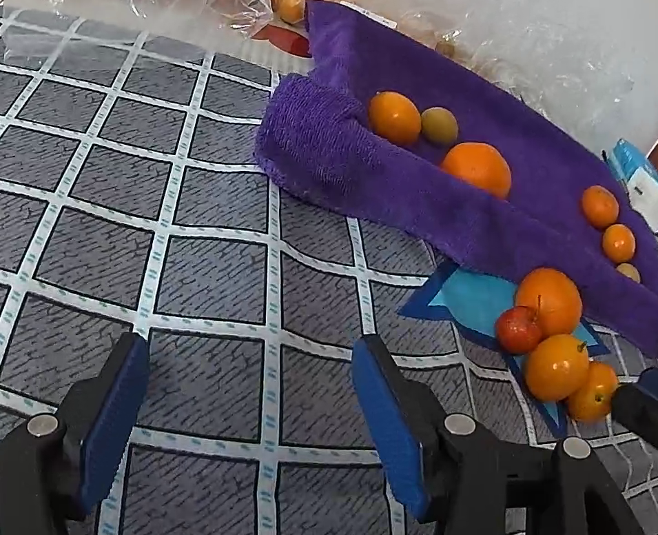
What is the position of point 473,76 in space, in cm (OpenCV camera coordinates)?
(13.6, -16.6, 34.0)

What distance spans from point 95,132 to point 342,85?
124 mm

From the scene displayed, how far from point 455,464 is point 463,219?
0.140 metres

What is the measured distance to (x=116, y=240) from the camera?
13.6 cm

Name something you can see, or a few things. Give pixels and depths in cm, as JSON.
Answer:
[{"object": "loose fruit", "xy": [550, 302], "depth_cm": 19.5}]

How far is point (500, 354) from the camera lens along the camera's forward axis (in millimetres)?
189

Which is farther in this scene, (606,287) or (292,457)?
(606,287)

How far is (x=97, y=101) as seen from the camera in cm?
17.1

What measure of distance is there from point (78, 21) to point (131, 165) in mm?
120

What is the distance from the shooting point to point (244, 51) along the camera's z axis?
0.884 feet

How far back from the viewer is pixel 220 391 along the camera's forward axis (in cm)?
12.1

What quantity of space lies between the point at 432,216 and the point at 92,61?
0.630 ft

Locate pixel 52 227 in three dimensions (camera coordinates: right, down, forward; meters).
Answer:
(-0.096, -0.013, 0.125)

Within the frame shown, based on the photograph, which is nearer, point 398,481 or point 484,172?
point 398,481

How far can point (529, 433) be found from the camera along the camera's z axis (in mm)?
166

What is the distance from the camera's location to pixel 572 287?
0.201 meters

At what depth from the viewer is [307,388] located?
0.134 m

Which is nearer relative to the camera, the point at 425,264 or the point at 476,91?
the point at 425,264
